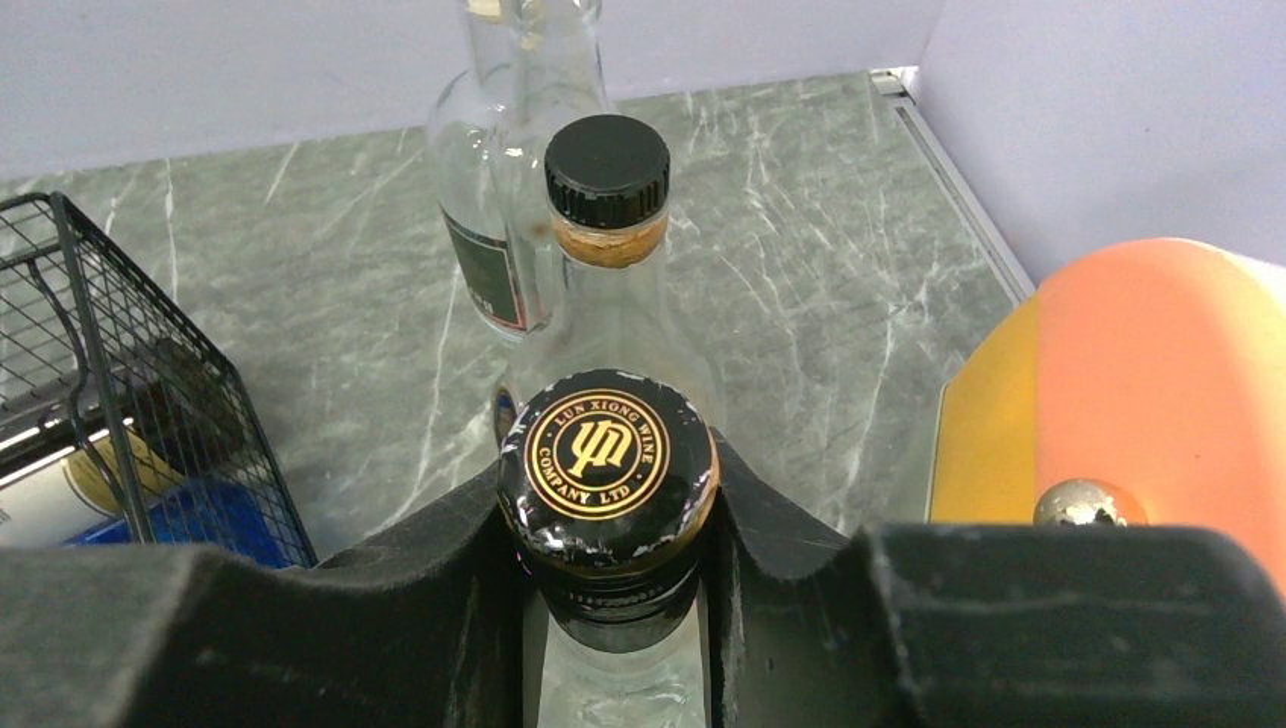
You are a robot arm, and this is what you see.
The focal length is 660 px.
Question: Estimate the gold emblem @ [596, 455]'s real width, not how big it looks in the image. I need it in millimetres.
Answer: 22 mm

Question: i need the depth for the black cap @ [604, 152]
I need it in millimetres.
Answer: 147 mm

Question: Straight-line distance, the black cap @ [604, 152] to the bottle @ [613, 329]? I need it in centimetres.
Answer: 5.7 cm

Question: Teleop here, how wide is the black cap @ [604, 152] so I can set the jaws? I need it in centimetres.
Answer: 2.7 cm

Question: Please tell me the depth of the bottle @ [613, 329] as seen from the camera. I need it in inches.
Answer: 7.5 in

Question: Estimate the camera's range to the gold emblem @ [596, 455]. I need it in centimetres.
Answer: 9.9 cm

